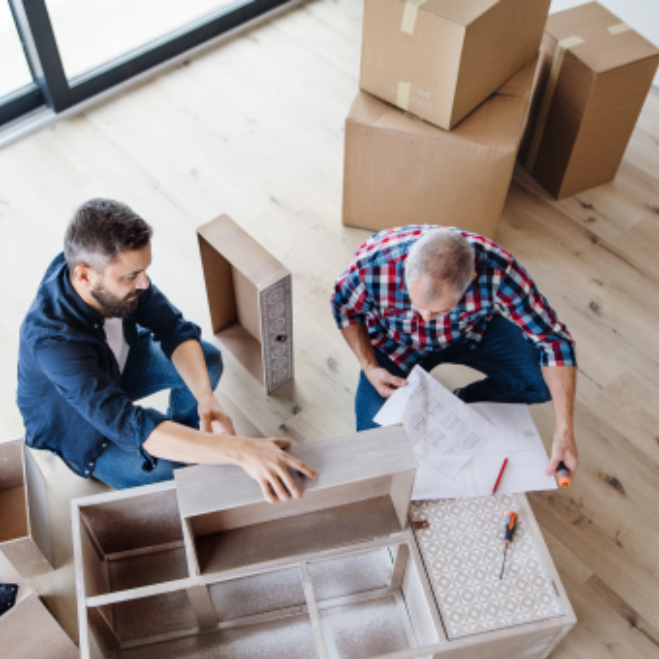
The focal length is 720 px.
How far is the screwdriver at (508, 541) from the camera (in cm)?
160.2
